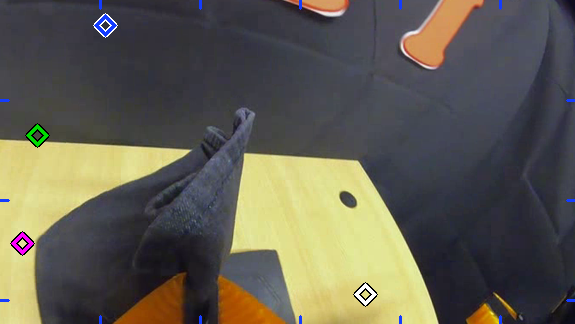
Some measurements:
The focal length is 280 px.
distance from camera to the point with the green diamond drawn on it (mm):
374
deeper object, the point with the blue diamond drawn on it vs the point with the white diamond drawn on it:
point with the white diamond drawn on it
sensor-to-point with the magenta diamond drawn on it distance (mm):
245
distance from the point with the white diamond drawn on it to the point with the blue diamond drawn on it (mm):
708
